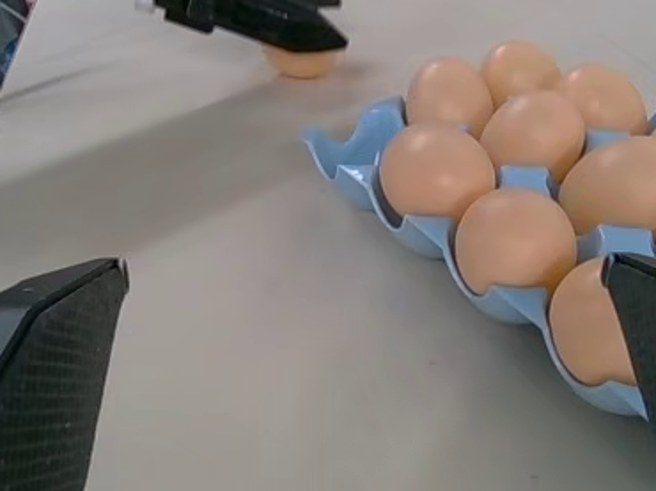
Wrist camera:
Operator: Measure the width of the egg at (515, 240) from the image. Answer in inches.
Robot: approx. 1.6 in
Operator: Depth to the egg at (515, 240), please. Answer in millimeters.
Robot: approx. 239 mm
